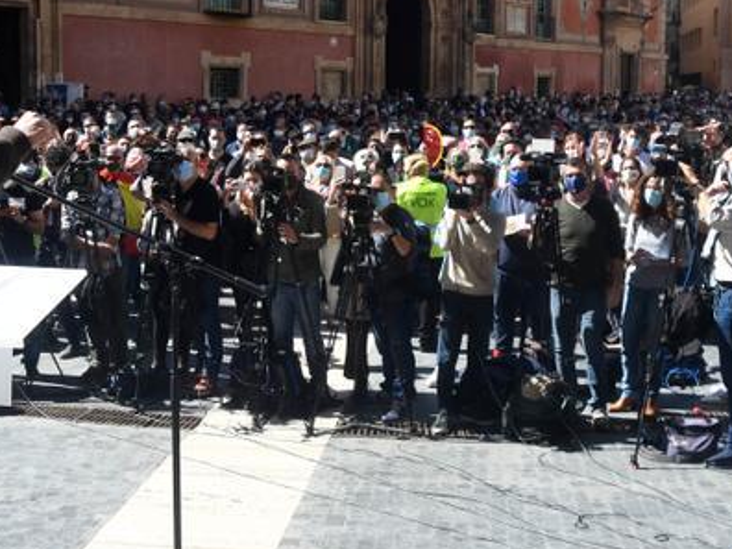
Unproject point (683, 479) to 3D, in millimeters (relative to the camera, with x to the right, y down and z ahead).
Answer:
(1841, 1188, 7148)

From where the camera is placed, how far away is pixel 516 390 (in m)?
8.03

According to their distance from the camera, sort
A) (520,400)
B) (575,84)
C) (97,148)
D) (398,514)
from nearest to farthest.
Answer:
(398,514) < (520,400) < (97,148) < (575,84)

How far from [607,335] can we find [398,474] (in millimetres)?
2110

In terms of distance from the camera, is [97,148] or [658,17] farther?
[658,17]

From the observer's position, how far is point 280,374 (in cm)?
867

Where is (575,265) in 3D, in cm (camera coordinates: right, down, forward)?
(141, -6, 828)

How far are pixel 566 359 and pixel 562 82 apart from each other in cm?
3370

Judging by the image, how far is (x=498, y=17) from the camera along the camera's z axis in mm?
36880

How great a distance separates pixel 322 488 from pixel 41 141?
4412 mm

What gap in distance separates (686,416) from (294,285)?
2783 mm

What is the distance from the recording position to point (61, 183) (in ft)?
27.3

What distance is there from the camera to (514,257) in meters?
8.34

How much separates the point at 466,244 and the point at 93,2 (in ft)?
55.8

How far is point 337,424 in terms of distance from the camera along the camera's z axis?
27.4 feet

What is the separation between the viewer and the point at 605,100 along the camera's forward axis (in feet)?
117

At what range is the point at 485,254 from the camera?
8279mm

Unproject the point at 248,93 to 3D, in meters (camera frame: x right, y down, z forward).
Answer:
(-2.53, -3.95, 27.39)

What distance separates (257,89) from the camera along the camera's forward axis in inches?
1090

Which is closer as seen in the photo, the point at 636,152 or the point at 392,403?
the point at 392,403

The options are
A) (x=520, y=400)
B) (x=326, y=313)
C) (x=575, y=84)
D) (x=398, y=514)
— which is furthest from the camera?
(x=575, y=84)

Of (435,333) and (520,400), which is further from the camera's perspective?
(435,333)

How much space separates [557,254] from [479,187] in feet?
2.26
